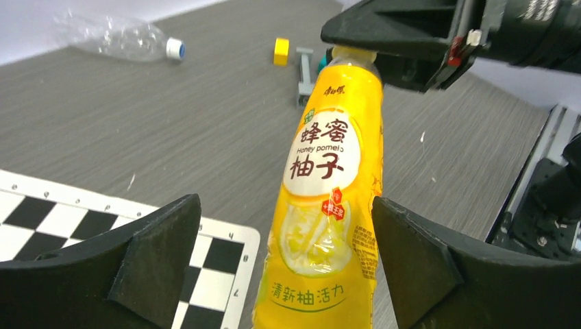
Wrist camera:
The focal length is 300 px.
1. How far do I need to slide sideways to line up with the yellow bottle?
0.014 meters to the right.
